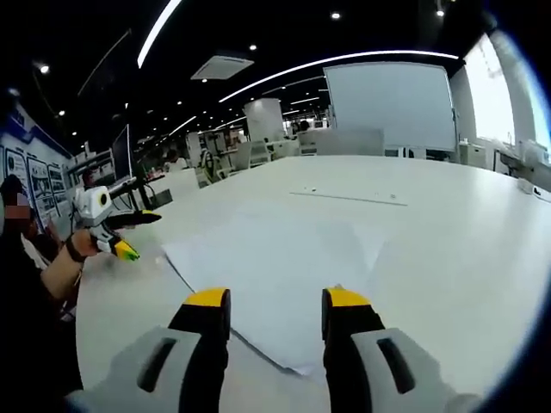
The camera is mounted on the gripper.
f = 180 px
Of point (x=383, y=126) and point (x=191, y=117), which has the smaller depth?
=> That's point (x=383, y=126).
Of point (x=236, y=268) and point (x=219, y=64), which has the smaller depth?
=> That's point (x=236, y=268).
Of point (x=343, y=166) and point (x=287, y=182), which has the smaller depth?
=> That's point (x=287, y=182).
Compute the norm of the vector from point (x=236, y=268) to point (x=287, y=182). Measure in cm. Round it.
=> They're about 39 cm apart.
Quick sanity check: point (x=194, y=240) more than 20 cm out from the camera?
=> Yes
